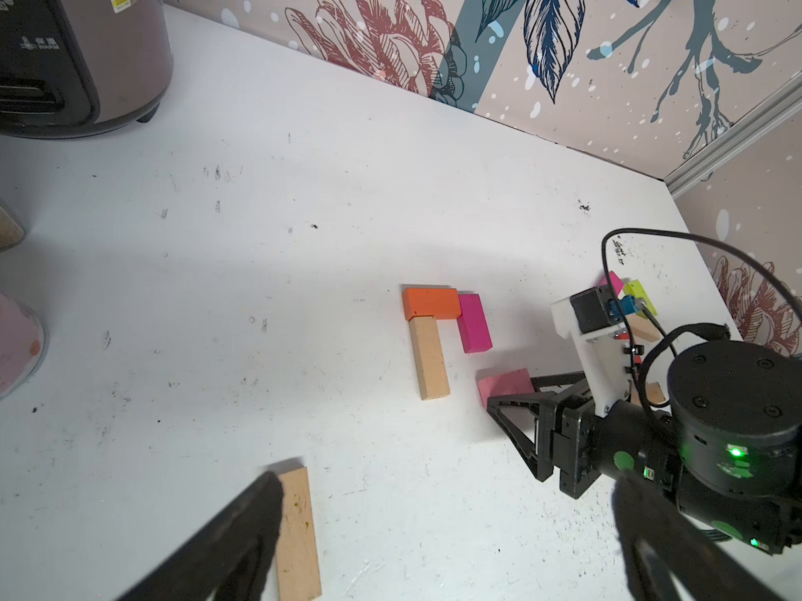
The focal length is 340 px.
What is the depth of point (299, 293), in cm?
31.1
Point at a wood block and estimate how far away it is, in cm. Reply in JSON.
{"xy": [425, 341], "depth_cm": 33.2}
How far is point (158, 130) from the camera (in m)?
0.32
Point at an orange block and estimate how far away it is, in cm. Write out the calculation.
Position in the image: (435, 303)
Endpoints: (403, 304), (460, 303)
Span in pixels = √((460 − 403)² + (304 − 303)²) = 57 px
Actual span ≈ 6.3 cm
Distance from the camera = focal length × actual span / span in pixels = 340 × 6.3 / 57 = 37.6 cm
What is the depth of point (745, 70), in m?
0.62
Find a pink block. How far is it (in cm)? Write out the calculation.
Position in the image: (472, 324)
Endpoints: (466, 294), (478, 351)
Span in pixels = √((478 − 466)² + (351 − 294)²) = 58 px
Actual span ≈ 6.1 cm
Distance from the camera = focal length × actual span / span in pixels = 340 × 6.1 / 58 = 35.8 cm
